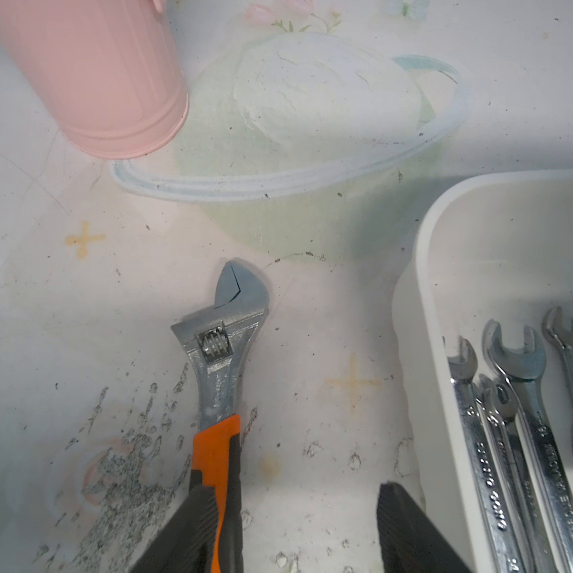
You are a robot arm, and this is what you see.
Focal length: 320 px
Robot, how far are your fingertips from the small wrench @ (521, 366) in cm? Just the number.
16.9
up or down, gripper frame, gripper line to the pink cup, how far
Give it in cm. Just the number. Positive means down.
-12.3
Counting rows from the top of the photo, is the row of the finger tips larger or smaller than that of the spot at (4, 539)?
smaller
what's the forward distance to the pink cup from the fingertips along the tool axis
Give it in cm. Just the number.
13.7
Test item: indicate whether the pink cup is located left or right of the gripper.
left
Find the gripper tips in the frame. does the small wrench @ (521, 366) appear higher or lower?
higher
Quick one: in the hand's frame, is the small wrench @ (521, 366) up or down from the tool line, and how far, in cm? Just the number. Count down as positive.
3.0
